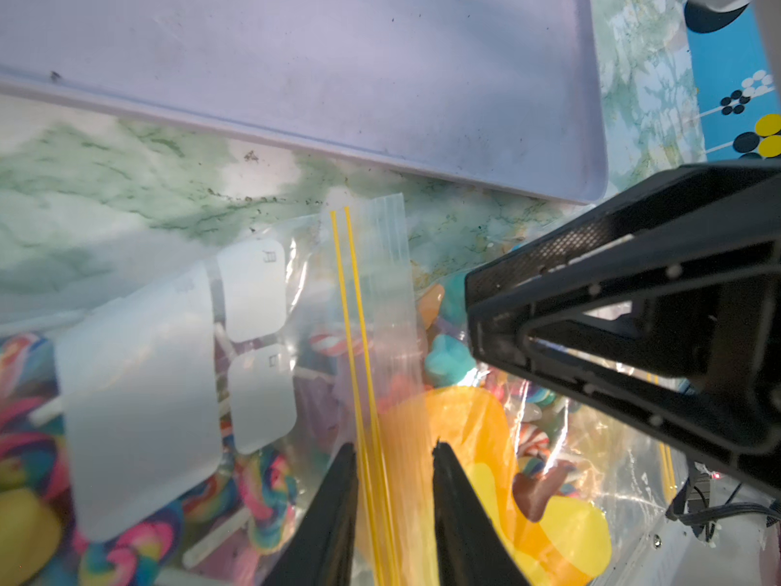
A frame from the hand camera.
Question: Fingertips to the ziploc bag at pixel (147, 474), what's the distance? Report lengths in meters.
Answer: 0.062 m

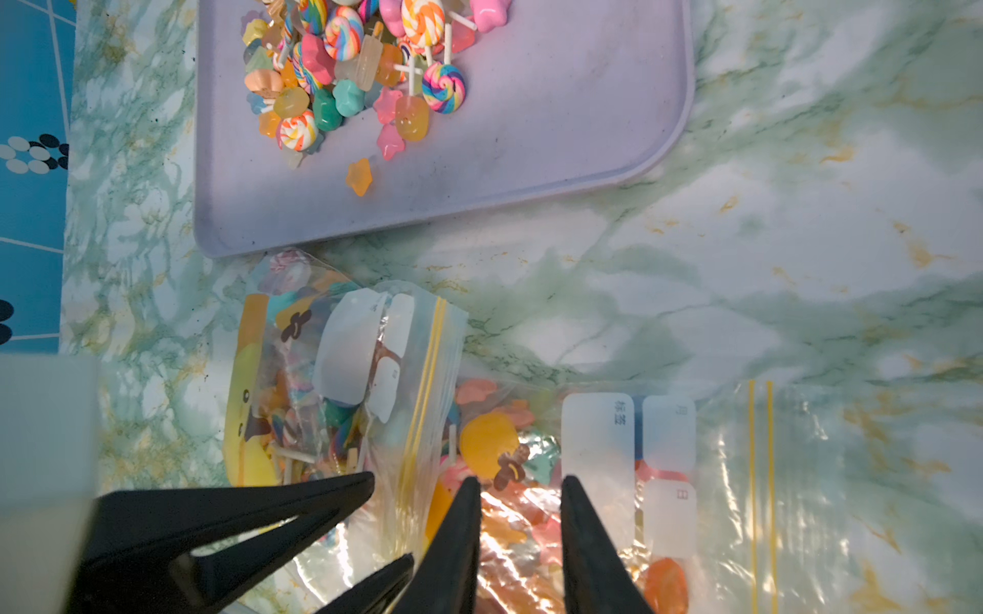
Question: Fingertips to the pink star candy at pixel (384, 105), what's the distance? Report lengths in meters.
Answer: 0.219 m

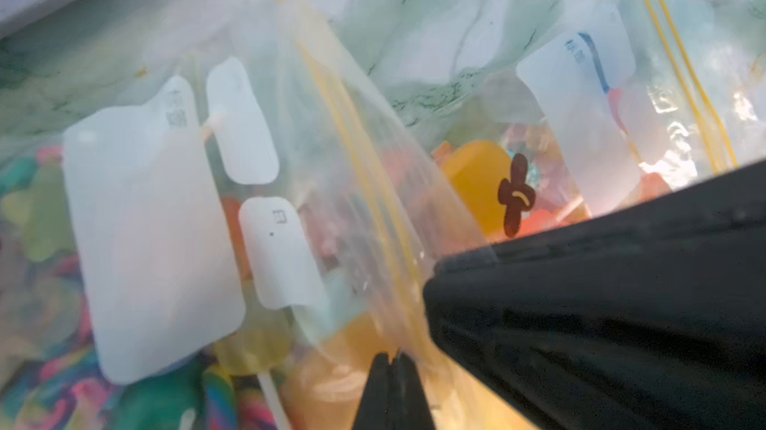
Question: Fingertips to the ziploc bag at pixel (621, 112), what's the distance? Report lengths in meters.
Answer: 0.114 m

